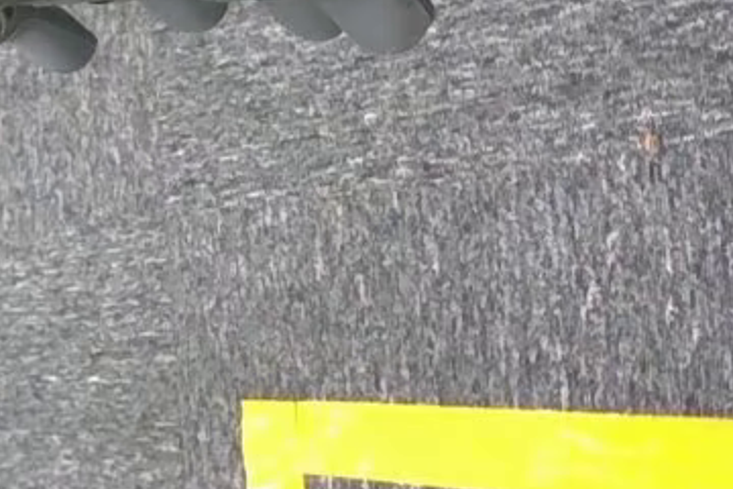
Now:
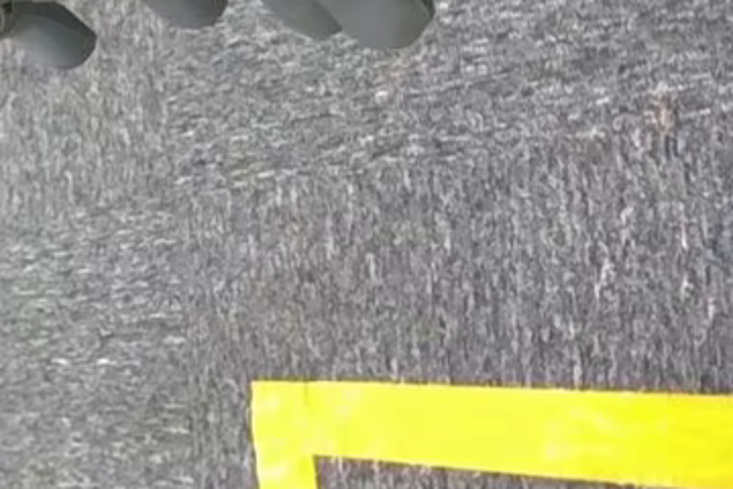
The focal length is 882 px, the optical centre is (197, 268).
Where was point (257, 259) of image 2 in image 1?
[247, 279]
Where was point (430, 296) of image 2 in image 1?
[419, 317]
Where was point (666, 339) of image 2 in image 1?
[652, 361]
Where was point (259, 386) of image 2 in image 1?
[249, 405]
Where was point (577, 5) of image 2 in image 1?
[562, 31]
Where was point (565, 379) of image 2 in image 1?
[552, 401]
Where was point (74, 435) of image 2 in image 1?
[64, 452]
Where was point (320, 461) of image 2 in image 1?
[310, 480]
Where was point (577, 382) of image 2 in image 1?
[564, 403]
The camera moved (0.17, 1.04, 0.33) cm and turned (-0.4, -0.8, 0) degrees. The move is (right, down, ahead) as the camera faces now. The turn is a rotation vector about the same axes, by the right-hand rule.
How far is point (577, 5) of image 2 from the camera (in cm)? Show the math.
Same point in image 1: (562, 31)
Lens distortion: small
With the camera's turn undone = (562, 31) rotated by (0.4, 0.8, 0) degrees = (577, 23)
Shift in y = 23 − 5 = 18 px
Pixels from centre = 23 − 268 = -245 px
Depth = (focal length × move down − pixels from centre × move ahead) ÷ shift = (882 × 1.04 − (-245) × 0.33) ÷ 18 = (917.28 − (-80.85)) ÷ 18 = 998.13 ÷ 18 = 55.5 cm
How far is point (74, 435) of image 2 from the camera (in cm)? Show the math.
Same point in image 1: (64, 452)
Lens distortion: small
With the camera's turn undone = (64, 452) rotated by (0.4, 0.8, 0) degrees = (77, 445)
Shift in y = 445 − 435 = 10 px
Pixels from centre = 445 − 268 = 177 px
Depth = (focal length × move down − pixels from centre × move ahead) ÷ shift = (882 × 1.04 − 177 × 0.33) ÷ 10 = (917.28 − 58.41) ÷ 10 = 858.87 ÷ 10 = 85.9 cm
